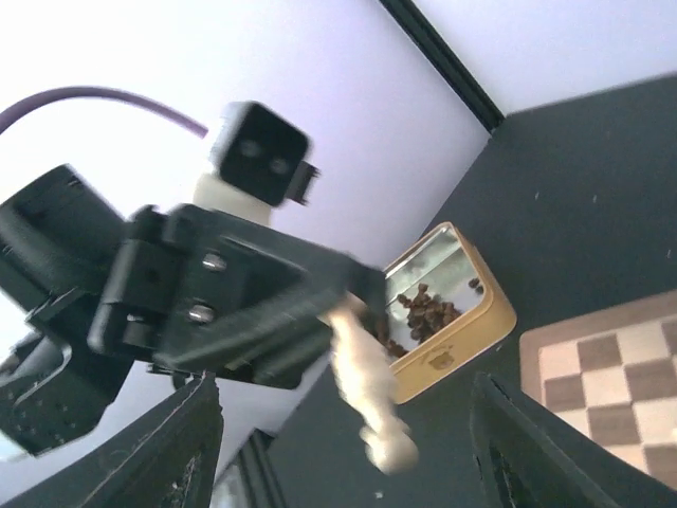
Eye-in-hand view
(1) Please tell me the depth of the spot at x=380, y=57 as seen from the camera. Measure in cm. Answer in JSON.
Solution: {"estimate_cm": 72.5}
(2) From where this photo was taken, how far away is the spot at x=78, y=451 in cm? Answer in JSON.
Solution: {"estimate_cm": 61.7}
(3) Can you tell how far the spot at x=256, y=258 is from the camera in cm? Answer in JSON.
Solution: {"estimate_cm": 18.0}
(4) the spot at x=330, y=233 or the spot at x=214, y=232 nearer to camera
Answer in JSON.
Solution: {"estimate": "spot at x=214, y=232"}
